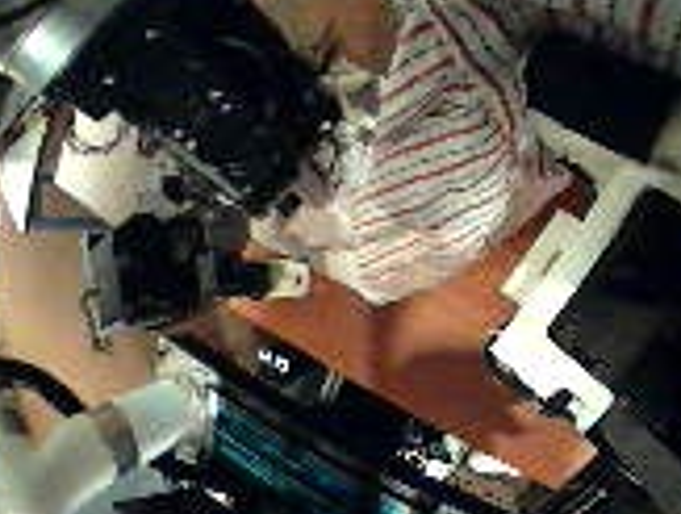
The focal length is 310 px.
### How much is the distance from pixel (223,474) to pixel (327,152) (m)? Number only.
0.484

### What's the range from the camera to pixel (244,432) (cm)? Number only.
39.8

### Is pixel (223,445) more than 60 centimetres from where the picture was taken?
no

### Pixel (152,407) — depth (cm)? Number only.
36.4

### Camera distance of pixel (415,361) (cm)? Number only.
25.4

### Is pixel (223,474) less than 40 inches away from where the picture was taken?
yes

